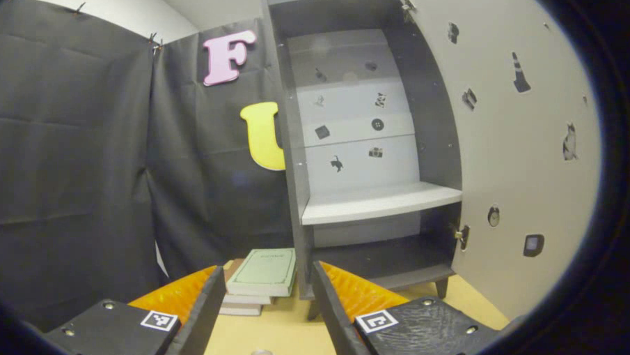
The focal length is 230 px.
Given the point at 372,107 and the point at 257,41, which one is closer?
the point at 372,107

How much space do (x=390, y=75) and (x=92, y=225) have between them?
128.8cm

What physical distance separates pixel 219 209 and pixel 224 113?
49.9cm

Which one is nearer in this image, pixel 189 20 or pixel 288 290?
pixel 288 290

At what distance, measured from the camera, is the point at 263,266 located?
64.5cm

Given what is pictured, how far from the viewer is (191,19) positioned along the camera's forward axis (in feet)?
5.904

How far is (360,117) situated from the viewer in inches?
26.99

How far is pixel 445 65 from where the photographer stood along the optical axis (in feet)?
1.164

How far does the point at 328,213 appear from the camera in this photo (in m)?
0.454

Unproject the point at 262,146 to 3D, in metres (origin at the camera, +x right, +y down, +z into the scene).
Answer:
(-0.212, -0.142, 0.883)

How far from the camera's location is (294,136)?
46.1cm

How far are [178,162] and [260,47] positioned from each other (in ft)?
2.526

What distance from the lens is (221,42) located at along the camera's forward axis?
2.950ft

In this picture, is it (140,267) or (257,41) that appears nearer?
(140,267)

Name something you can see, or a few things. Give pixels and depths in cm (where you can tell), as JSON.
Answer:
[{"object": "bench", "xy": [298, 335]}, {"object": "door", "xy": [514, 132]}, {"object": "open cabinet", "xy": [374, 201], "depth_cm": 49.7}]

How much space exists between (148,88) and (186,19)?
1.903 metres

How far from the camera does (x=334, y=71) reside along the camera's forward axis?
682mm

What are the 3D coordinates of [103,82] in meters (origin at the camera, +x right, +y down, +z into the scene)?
(-0.956, -0.483, 0.578)
